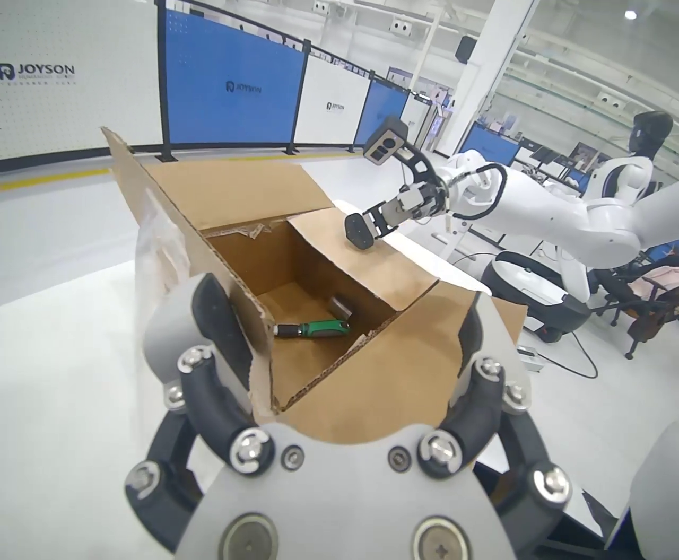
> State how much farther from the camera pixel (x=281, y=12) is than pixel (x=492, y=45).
approximately 0.64 metres
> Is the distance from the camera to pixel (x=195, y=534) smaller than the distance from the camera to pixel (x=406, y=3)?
yes
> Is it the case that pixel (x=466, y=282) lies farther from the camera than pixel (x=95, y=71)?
no
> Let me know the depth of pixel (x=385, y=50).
approximately 5.05 metres
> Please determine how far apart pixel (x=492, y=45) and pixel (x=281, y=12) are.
approximately 4.21 metres
